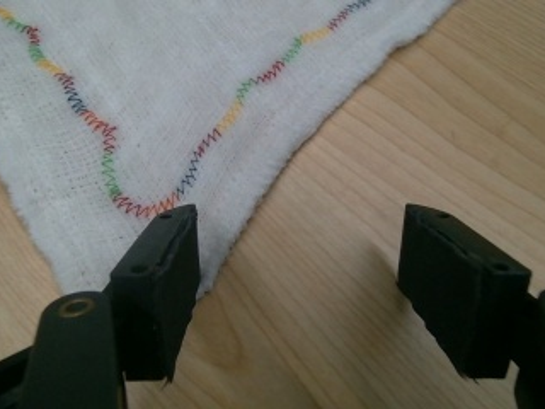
[INFO] farther of the surface at (103,232) and the cloth @ (164,84): the cloth @ (164,84)
[INFO] the surface at (181,149) depth value: 125 mm
[INFO] nearest pick (the surface at (402,321), the surface at (101,55)): the surface at (402,321)
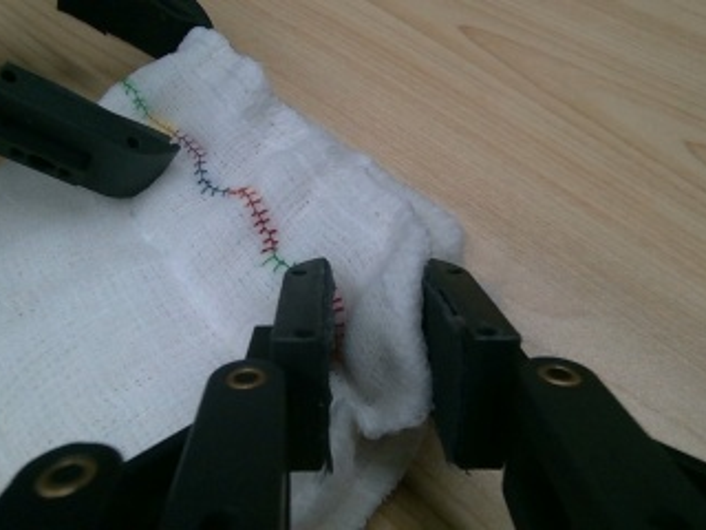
[INFO] farther of the surface at (680,442) and the surface at (358,460): the surface at (680,442)
[INFO] the surface at (506,416) depth value: 70 mm
[INFO] nearest pick (the cloth @ (87,299), the surface at (490,73)): the cloth @ (87,299)
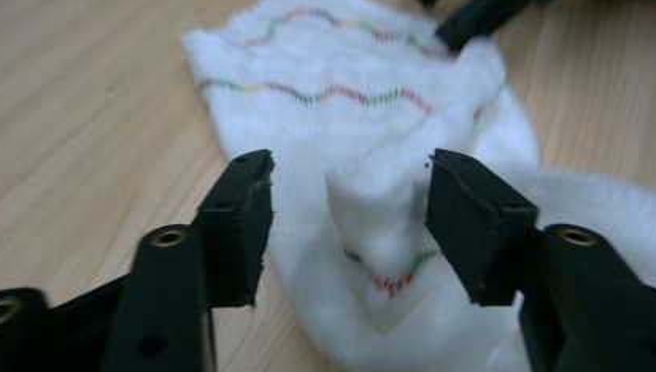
[INFO] farther of the surface at (364,23) and the cloth @ (372,131): the surface at (364,23)
[INFO] the surface at (296,313) depth value: 127 mm
[INFO] nearest pick (the surface at (505,43), the surface at (83,229)): the surface at (83,229)
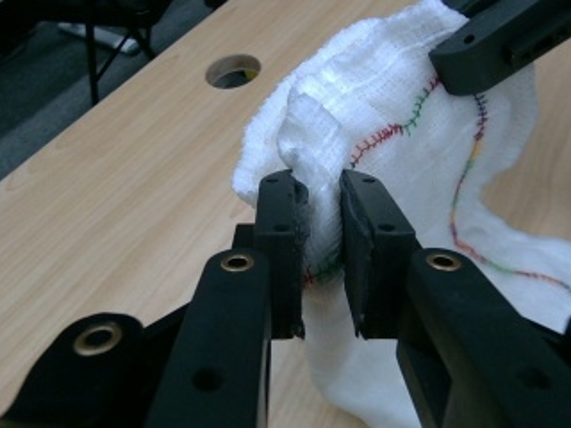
[INFO] farther of the surface at (54,271) and the cloth @ (377,107): the surface at (54,271)
[INFO] the surface at (61,197) depth value: 281 mm
[INFO] nearest pick (the surface at (231,47), the surface at (380,79)): the surface at (380,79)
